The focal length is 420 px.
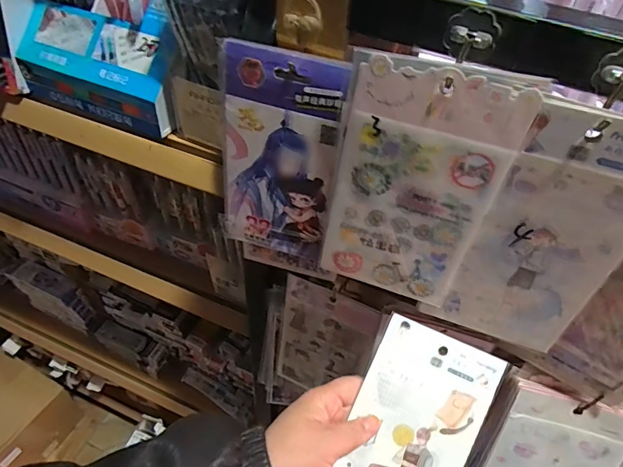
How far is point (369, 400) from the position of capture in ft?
1.165

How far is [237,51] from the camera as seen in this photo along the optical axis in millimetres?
267

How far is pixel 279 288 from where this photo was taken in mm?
448

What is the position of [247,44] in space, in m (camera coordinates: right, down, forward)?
(-0.040, -0.118, 0.265)

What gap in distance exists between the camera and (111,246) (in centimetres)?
64.3

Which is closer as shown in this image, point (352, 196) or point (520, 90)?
point (520, 90)

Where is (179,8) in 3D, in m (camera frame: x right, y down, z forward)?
(-0.099, -0.169, 0.319)

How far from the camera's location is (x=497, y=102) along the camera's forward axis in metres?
0.229

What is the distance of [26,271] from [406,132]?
101.2cm

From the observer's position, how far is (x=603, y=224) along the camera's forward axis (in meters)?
0.251

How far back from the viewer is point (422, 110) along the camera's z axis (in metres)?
0.243

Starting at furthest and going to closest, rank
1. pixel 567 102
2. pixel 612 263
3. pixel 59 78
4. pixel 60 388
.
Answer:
pixel 60 388 > pixel 59 78 > pixel 612 263 > pixel 567 102

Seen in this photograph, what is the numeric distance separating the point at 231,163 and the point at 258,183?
0.025 m

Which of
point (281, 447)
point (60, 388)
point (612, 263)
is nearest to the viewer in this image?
point (612, 263)

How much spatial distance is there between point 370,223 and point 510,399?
8.49 inches

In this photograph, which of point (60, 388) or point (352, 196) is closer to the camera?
point (352, 196)

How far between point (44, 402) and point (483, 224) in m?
1.327

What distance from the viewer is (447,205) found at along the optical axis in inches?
10.95

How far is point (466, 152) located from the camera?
251mm

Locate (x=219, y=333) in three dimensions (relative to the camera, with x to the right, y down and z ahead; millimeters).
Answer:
(-196, 213, 907)

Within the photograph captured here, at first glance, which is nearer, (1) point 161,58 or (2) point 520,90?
(2) point 520,90

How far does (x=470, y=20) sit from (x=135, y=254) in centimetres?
56.4

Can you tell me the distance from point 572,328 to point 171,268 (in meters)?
0.512
